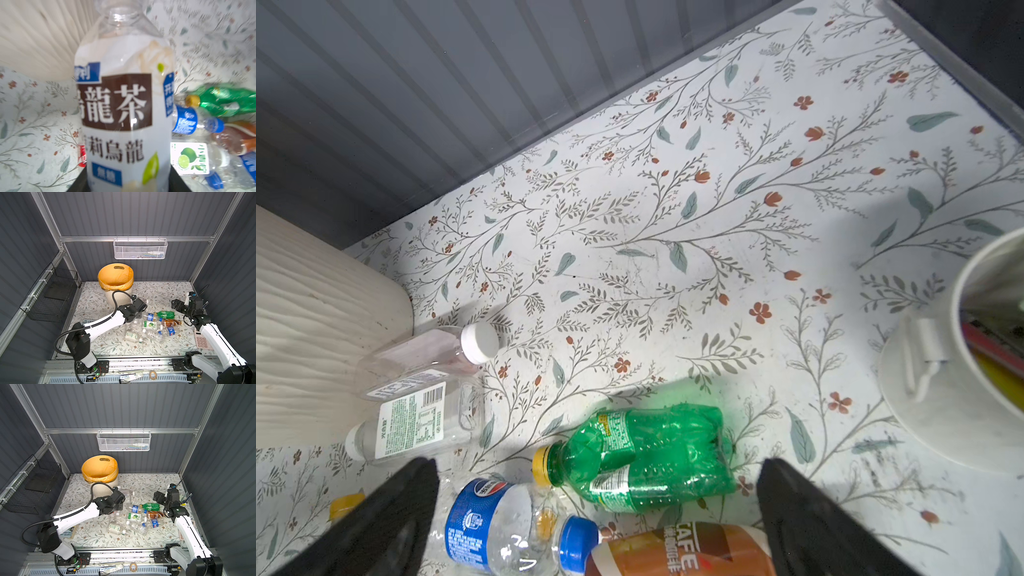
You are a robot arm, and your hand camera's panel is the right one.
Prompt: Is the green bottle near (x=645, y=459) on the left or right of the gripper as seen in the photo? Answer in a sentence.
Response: The green bottle near (x=645, y=459) is positioned to the gripper's right.

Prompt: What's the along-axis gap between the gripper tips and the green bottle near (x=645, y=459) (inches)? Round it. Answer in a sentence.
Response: The fingertips would draw level with the green bottle near (x=645, y=459) after a forward move of 4 inches.

